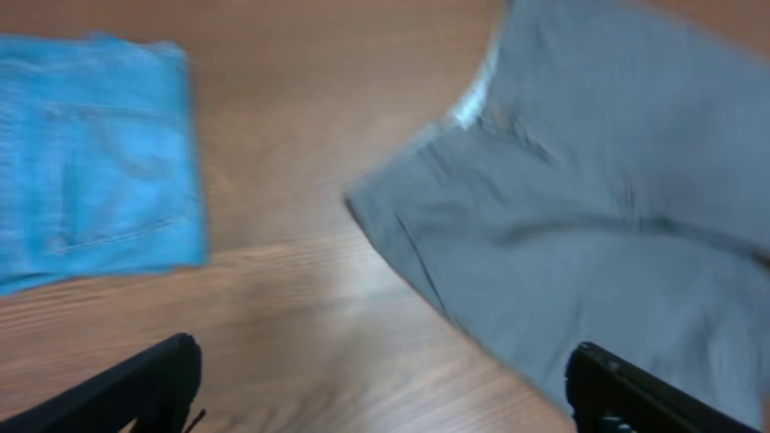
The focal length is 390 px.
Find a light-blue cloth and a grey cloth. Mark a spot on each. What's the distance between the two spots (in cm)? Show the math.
Light-blue cloth: at (102, 202), depth ≈ 37.4 cm
Grey cloth: at (568, 217), depth ≈ 46.9 cm
Gap in the image plane ≈ 49.3 cm
Depth gap = 46.9 - 37.4 = 9.5 cm
Total distance = sqrt(gap in the image plane^2 + depth gap^2) = sqrt(49.3^2 + 9.5^2) = 50.2 cm
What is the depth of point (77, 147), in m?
0.370
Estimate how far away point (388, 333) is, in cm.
41.9
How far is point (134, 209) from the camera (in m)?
0.379
